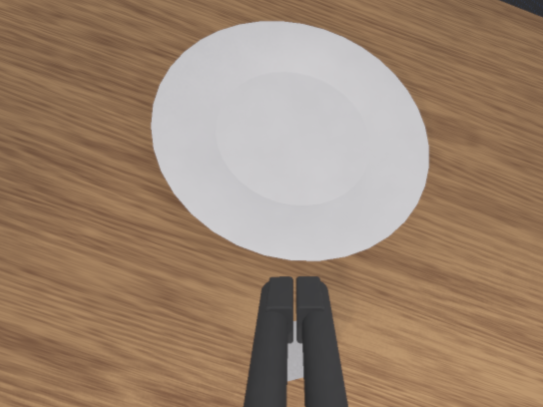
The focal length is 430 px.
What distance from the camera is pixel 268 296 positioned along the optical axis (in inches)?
5.65

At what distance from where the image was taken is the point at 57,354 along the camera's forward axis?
11.50 inches

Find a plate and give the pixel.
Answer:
(289, 141)

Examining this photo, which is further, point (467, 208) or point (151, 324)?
point (467, 208)

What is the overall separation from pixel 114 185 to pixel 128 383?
0.153 metres

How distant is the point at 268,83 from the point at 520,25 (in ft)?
1.122

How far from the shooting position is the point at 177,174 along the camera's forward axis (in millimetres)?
346

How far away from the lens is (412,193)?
1.219ft

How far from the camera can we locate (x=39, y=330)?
11.69 inches

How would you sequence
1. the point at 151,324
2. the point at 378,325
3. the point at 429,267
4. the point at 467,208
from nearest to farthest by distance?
the point at 151,324 < the point at 378,325 < the point at 429,267 < the point at 467,208

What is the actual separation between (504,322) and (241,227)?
0.236 m

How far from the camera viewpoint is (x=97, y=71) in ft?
1.292

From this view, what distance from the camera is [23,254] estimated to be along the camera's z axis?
31.7cm

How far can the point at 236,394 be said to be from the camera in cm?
29.7

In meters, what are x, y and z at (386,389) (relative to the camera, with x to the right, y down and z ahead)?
(0.087, 0.140, 0.312)

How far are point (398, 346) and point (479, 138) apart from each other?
237 mm

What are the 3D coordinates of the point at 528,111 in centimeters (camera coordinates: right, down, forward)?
(28.2, -10.1, 45.7)

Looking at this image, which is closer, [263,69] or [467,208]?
[467,208]
